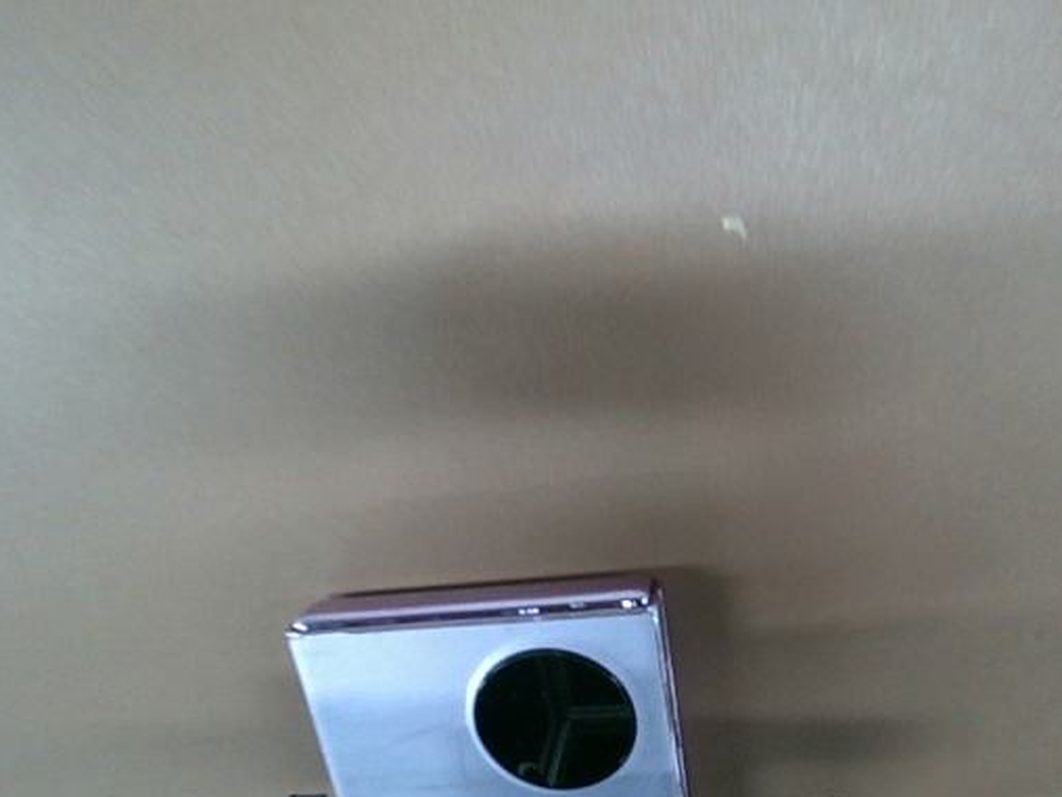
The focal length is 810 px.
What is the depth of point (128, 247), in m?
0.147
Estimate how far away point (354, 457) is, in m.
0.156
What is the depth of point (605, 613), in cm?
14.2
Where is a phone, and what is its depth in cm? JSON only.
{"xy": [498, 731], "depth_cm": 15.2}
